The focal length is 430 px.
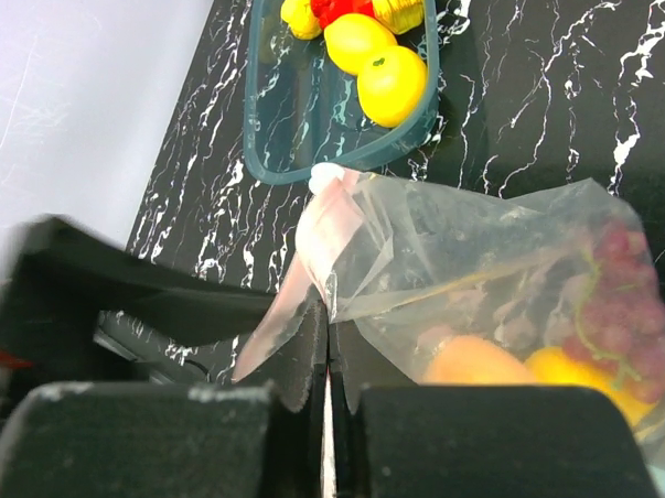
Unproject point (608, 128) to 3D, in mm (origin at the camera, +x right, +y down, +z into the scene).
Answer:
(240, -105, 374)

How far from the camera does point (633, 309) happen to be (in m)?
0.297

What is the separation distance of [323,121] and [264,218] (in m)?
0.152

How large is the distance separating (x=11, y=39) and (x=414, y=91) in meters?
0.612

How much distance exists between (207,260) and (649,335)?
531mm

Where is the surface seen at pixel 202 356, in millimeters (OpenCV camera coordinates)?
(-180, 148, 593)

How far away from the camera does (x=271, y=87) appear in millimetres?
652

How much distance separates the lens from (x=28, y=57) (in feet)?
2.150

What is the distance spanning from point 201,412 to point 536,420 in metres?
0.025

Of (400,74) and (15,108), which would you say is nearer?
(400,74)

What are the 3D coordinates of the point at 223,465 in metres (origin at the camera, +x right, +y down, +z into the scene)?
(-0.008, 0.015, 0.030)

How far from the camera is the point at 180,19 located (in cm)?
81.7

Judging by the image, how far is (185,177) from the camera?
2.370 feet

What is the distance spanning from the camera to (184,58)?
820 millimetres

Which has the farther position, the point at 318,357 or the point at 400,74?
the point at 400,74

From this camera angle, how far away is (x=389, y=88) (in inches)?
17.07

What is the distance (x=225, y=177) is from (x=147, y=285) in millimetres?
490

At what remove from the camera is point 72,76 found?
704 millimetres

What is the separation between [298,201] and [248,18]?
38.5cm

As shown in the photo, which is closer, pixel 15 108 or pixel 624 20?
pixel 624 20

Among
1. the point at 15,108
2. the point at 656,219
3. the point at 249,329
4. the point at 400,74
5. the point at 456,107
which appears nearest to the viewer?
the point at 249,329

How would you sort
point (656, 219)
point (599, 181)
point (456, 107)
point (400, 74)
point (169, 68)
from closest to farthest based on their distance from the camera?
point (656, 219) → point (599, 181) → point (400, 74) → point (456, 107) → point (169, 68)

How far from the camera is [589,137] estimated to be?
1.249 ft
